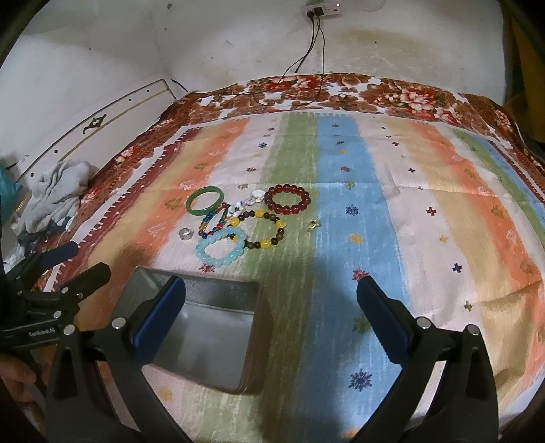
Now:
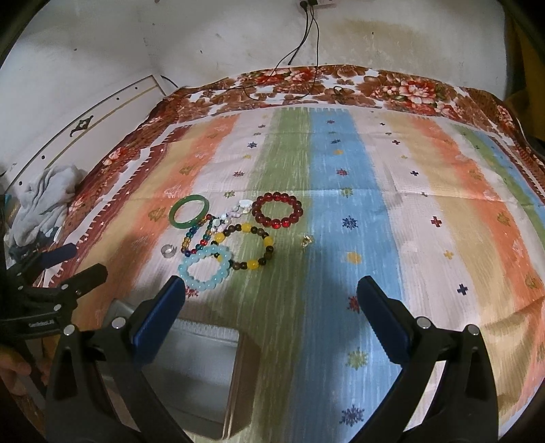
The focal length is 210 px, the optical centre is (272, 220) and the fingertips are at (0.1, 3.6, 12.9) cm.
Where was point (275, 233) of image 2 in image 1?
[285, 218]
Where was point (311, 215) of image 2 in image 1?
[318, 204]
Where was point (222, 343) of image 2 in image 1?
[238, 312]
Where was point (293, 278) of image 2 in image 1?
[302, 255]
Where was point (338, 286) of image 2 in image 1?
[342, 261]
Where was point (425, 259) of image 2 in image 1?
[421, 241]
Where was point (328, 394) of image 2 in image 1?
[337, 357]
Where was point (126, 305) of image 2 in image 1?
[148, 276]
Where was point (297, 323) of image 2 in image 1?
[306, 293]
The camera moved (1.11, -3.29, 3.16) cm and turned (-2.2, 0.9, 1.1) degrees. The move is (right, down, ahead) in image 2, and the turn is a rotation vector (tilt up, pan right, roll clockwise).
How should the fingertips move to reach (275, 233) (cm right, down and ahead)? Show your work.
Same point in image 1: (285, 218)
Lens distortion: small
Corrected for the turn = (285, 218) rotated by (2.2, -0.9, -1.1) degrees = (282, 210)
Parallax in y = 210 - 233 = -23 px
Pixels from centre = 210 - 220 = -10 px
Depth = (focal length * move down - pixels from centre * move ahead) / parallax = (210 * (-3.29) - (-10) * 3.16) / (-23) = (-690.9 - (-31.6)) / (-23) = -659.3 / (-23) = 28.7 cm
Right of the camera = (x - centre x) * depth / focal length = (275 - 272) * 28.7 / 210 = 0.4 cm
Down from the camera = (y - centre y) * depth / focal length = (233 - 220) * 28.7 / 210 = 1.8 cm
From the fingertips = (right, down, depth) - fingertips = (0.4, 1.8, 28.7) - (0.1, 3.6, 12.9) = (0.3, -1.8, 15.8) cm
Would closing now pinch that exact spot? no
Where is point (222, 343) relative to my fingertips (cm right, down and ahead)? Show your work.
Same point in image 1: (238, 312)
Lens distortion: too large to triangulate
Depth ≈ 18.3 cm
Right of the camera ≈ -5.1 cm
Down from the camera ≈ 12.5 cm
From the fingertips = (right, down, depth) - fingertips = (-5.1, 12.5, 18.3) - (0.1, 3.6, 12.9) = (-5.2, 8.9, 5.4) cm
Would closing now pinch that exact spot? no
